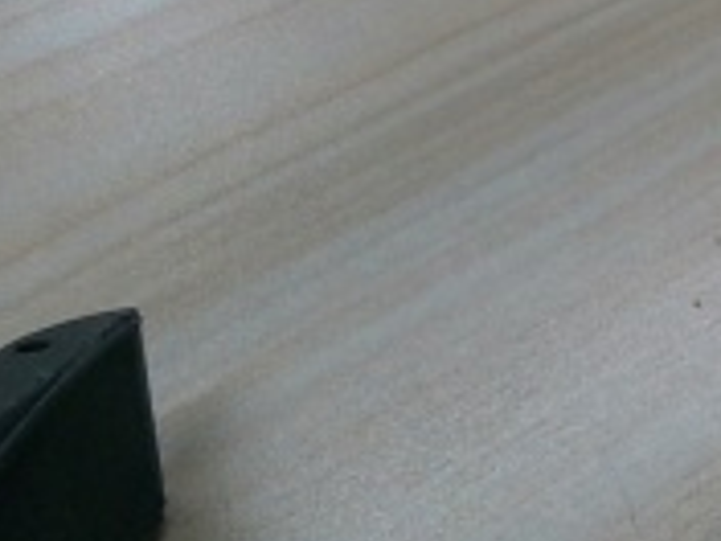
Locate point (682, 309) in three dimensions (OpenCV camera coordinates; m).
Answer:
(0.047, 0.006, 0.124)

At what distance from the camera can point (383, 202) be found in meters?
0.139

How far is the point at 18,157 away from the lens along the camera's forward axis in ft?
0.497

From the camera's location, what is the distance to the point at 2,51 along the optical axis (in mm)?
164

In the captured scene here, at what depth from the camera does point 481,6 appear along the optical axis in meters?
0.156

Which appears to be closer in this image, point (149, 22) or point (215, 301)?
point (215, 301)

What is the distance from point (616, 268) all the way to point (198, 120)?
7.2cm

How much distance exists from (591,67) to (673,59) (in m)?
0.014

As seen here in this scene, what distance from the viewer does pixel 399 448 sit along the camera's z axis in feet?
0.393

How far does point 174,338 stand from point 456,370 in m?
0.041

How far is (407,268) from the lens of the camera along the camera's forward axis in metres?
0.133

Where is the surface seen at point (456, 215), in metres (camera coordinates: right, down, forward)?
(0.015, -0.009, 0.136)

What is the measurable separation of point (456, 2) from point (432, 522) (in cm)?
9.1

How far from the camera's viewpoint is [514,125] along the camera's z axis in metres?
0.143

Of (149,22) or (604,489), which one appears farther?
(149,22)

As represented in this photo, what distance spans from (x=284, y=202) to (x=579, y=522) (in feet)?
0.215

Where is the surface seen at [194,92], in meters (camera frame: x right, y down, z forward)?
(-0.027, -0.030, 0.154)

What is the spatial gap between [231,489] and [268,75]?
0.070m

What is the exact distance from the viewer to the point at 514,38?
15.2cm

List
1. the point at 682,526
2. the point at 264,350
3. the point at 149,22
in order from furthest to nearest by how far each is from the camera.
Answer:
the point at 149,22 > the point at 264,350 > the point at 682,526

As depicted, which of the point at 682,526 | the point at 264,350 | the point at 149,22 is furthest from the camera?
the point at 149,22

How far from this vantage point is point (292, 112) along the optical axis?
15.0 cm
